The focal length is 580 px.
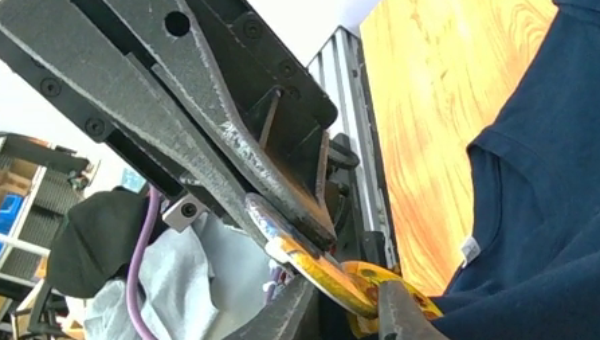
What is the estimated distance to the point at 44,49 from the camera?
186 mm

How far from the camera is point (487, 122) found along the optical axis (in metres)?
0.413

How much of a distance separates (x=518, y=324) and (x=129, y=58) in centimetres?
14.1

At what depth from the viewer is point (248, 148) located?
159mm

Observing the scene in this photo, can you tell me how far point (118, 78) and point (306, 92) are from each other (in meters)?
0.067

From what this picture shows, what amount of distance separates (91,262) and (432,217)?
53.6cm

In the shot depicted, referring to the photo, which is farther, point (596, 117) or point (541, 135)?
point (541, 135)

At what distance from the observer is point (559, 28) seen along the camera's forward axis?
1.201 feet

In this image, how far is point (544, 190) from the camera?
0.317 m

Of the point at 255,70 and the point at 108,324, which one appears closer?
the point at 255,70

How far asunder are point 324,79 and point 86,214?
0.369 meters

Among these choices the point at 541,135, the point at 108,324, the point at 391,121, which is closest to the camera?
the point at 541,135

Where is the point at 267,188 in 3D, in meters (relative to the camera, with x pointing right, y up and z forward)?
(-0.008, -0.005, 0.155)

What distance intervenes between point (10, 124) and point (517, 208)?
394 millimetres

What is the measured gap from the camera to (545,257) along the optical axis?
0.294m

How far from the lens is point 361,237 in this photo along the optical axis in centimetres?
48.4

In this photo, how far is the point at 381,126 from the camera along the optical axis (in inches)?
21.60

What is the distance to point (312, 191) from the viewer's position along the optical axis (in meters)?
0.185

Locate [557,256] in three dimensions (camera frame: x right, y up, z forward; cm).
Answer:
(13.1, -4.3, 27.5)

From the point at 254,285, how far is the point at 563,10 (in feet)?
1.383

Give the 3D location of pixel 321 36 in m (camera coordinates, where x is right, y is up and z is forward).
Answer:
(0.031, 0.171, 0.765)

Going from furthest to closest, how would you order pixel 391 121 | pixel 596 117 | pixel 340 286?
pixel 391 121 → pixel 596 117 → pixel 340 286

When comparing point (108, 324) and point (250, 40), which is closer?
point (250, 40)
